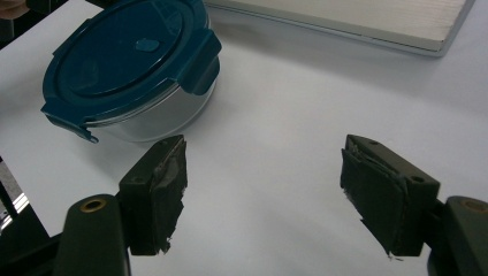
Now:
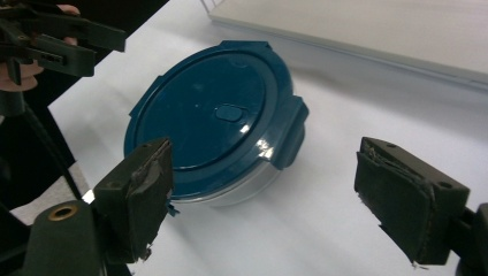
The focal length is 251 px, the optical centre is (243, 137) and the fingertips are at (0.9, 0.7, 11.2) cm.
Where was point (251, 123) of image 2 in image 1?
[166, 52]
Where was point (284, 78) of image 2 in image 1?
[200, 13]
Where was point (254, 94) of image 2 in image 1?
[172, 29]
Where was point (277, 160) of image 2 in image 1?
[185, 82]
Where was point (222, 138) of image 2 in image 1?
[139, 67]
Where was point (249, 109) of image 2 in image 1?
[165, 41]
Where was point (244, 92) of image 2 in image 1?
[163, 27]
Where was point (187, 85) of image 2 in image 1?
[112, 26]
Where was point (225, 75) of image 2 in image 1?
[147, 14]
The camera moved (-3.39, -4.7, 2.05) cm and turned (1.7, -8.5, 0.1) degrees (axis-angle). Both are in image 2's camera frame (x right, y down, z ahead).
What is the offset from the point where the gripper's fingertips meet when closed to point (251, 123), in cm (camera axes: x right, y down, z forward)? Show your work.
Same point in image 1: (166, 52)
Lens distortion: small
Corrected for the turn = (166, 52) rotated by (-1.7, 8.5, -0.1) degrees = (206, 63)
Disparity in y = 63 - 123 = -60 px
Pixels from centre = 63 - 137 = -74 px
Depth = (focal length * move down - pixels from centre * move ahead) / disparity = (251 * (-4.7) - (-74) * 2.05) / (-60) = (-1179.7 - (-151.7)) / (-60) = -1028 / (-60) = 17.1 cm
Right of the camera = (x - centre x) * depth / focal length = (251 - 243) * 17.1 / 251 = 0.5 cm
Down from the camera = (y - centre y) * depth / focal length = (123 - 137) * 17.1 / 251 = -1.0 cm
Offset = (right, down, depth) - fingertips = (0.5, -1.0, 17.1) - (0.9, 0.7, 11.2) = (-0.4, -1.7, 5.9) cm
If I closed now, would that point be between the fingertips? no
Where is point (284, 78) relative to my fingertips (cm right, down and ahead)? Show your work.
Same point in image 1: (200, 13)
Lens distortion: small
Corrected for the turn = (200, 13) rotated by (-1.7, 8.5, -0.1) degrees = (238, 24)
Disparity in y = 24 - 78 = -54 px
Pixels from centre = 24 - 137 = -113 px
Depth = (focal length * move down - pixels from centre * move ahead) / disparity = (251 * (-4.7) - (-113) * 2.05) / (-54) = (-1179.7 - (-231.65)) / (-54) = -948.05 / (-54) = 17.6 cm
Right of the camera = (x - centre x) * depth / focal length = (284 - 243) * 17.6 / 251 = 2.9 cm
Down from the camera = (y - centre y) * depth / focal length = (78 - 137) * 17.6 / 251 = -4.1 cm
Offset = (right, down, depth) - fingertips = (2.9, -4.1, 17.6) - (0.9, 0.7, 11.2) = (2.0, -4.8, 6.4) cm
If I closed now, would that point be between the fingertips? no
